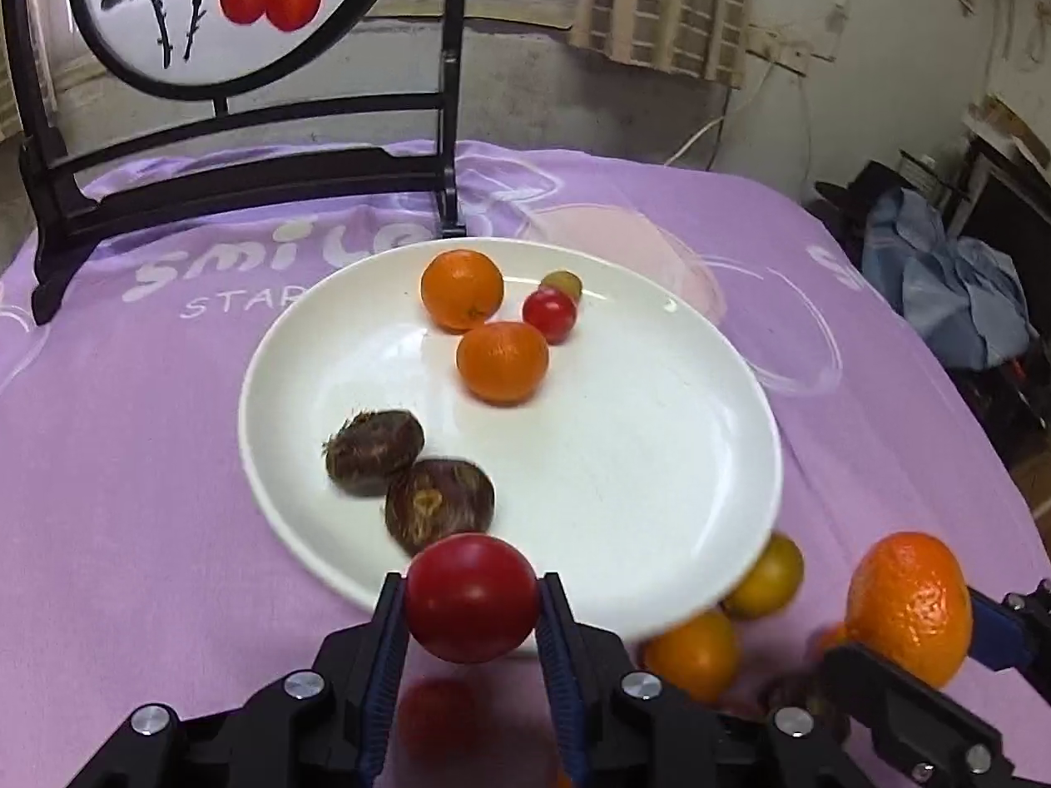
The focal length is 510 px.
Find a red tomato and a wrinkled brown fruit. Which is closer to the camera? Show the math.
Red tomato: at (470, 593), depth ≈ 10.2 cm
Wrinkled brown fruit: at (438, 499), depth ≈ 18.9 cm
Depths: 10.2 < 18.9
Answer: red tomato
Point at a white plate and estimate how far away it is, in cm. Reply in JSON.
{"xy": [637, 477], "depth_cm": 23.3}
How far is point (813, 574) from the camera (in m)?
0.210
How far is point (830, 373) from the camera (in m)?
0.293
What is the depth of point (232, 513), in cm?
21.0
